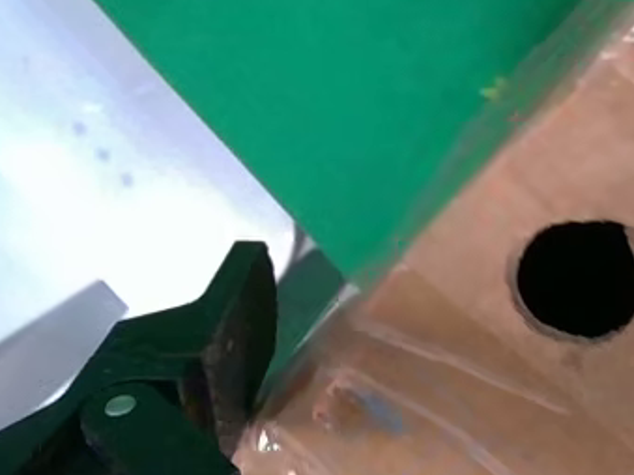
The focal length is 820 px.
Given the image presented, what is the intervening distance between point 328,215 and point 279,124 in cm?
4.6

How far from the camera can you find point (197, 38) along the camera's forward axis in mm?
374

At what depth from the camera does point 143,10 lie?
380 mm

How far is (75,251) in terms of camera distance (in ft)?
2.701

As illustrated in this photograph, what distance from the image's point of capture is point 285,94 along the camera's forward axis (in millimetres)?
366

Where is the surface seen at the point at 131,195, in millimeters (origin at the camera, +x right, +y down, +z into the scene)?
(-160, -38, 775)

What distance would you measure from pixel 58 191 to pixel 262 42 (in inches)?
19.53

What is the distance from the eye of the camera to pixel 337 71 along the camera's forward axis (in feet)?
1.151

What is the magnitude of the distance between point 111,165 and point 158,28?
16.06 inches

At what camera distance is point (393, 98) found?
34.4cm

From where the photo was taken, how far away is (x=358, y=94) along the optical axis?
35.0cm

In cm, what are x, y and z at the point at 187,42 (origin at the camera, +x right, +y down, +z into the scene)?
(-5.5, -8.7, 37.7)

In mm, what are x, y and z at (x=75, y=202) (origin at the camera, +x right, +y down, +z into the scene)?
(-214, -32, 805)

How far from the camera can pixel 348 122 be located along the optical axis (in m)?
0.357

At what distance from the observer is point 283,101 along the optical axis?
0.367m
